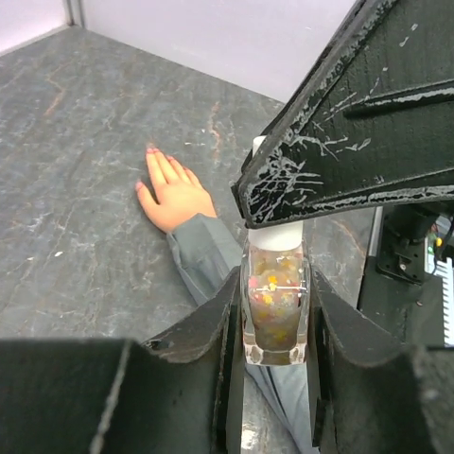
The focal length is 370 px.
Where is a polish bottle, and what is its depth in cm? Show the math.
Location: (275, 273)
Edge pixels: (241, 294), (308, 292)
Apparent span = √((308 - 241)² + (294 - 292)²) = 67 px
Actual span ≈ 2.0 cm
Distance = focal length · actual span / apparent span = 370 · 2.0 / 67 = 11.0 cm
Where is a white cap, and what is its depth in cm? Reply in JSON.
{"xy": [284, 236], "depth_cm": 11.1}
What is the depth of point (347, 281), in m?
0.495
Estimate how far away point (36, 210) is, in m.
0.454
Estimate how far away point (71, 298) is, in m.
0.393
